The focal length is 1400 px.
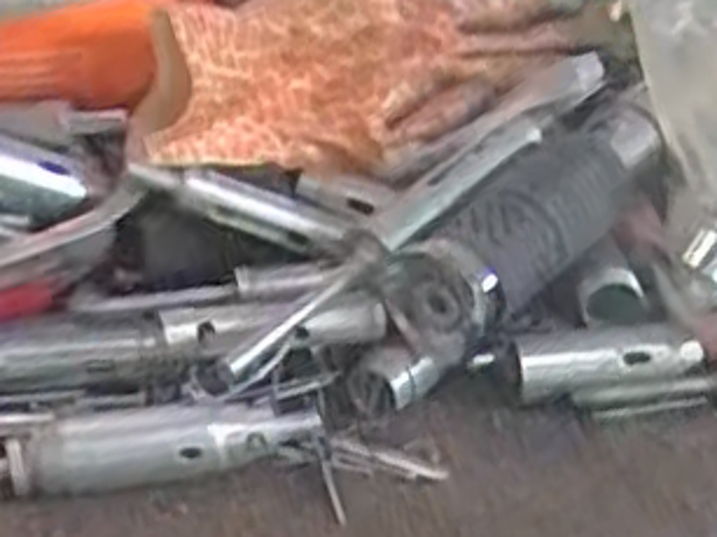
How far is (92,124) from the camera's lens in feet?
1.760

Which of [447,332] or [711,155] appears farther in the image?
[711,155]

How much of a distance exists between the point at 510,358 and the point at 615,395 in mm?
40

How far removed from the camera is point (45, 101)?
542mm

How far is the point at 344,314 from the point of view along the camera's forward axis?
50.7 centimetres

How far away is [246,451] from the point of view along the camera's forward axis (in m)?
0.475

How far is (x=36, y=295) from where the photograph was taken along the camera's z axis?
533 millimetres

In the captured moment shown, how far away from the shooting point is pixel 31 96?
1.779 feet

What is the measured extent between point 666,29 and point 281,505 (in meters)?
0.263

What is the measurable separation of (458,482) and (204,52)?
18.2cm

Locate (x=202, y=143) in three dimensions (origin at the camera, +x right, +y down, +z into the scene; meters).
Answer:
(-0.061, -0.049, 0.550)

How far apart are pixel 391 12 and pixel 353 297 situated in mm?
142

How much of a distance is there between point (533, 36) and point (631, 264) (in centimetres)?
11.3

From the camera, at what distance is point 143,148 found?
0.534 m

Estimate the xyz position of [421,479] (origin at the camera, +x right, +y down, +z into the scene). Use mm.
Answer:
(21, 72, 478)

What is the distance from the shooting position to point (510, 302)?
0.508 metres

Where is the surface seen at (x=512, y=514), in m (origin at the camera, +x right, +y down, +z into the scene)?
(0.051, 0.081, 0.461)

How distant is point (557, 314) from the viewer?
51.9 centimetres

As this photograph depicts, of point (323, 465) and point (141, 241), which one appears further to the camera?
point (141, 241)

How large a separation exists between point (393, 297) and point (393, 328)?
1.3cm

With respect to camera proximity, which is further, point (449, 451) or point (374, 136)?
point (374, 136)

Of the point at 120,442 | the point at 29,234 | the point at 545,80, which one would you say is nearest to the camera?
the point at 120,442

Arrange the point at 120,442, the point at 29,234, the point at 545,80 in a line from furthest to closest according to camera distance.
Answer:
1. the point at 545,80
2. the point at 29,234
3. the point at 120,442
